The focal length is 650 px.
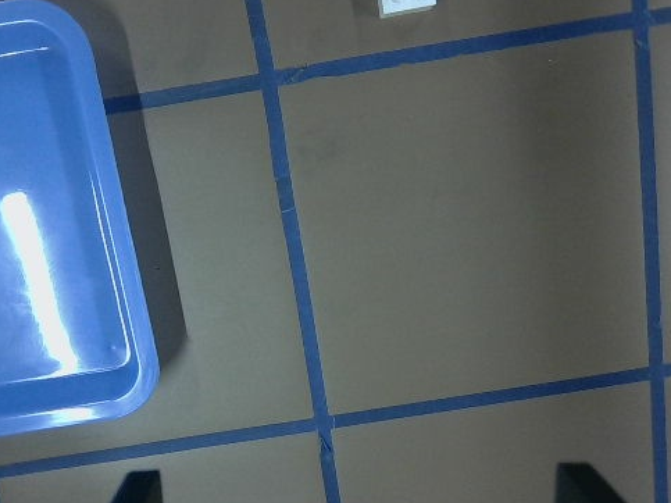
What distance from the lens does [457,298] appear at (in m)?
0.45

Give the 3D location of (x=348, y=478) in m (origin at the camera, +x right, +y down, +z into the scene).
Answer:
(0.009, 0.165, 0.471)

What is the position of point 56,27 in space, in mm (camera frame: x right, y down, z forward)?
(-161, -129, 365)

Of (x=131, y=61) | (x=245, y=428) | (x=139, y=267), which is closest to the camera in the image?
(x=131, y=61)

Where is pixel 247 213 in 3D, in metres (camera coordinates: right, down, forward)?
(-0.058, -0.025, 0.426)

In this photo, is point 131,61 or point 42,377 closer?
point 131,61

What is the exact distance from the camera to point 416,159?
0.42m

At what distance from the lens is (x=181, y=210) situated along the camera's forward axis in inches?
16.66

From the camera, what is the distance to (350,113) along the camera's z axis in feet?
1.36

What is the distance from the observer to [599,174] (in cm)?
43.3

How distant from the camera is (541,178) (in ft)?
1.42

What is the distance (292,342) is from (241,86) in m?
0.17

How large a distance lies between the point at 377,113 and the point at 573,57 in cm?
12.8

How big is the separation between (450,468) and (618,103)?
0.28m

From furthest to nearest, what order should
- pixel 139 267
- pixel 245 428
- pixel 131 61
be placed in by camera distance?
pixel 245 428
pixel 139 267
pixel 131 61

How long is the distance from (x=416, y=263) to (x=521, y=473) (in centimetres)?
17.7

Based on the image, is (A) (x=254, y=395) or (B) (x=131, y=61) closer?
(B) (x=131, y=61)

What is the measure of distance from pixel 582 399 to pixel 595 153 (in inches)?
6.82

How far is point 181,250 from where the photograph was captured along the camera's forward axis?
1.407 feet

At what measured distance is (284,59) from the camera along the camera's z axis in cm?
40.7

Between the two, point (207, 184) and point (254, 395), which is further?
point (254, 395)

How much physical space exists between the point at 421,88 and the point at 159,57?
0.17 metres

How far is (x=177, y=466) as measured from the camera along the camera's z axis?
18.20 inches
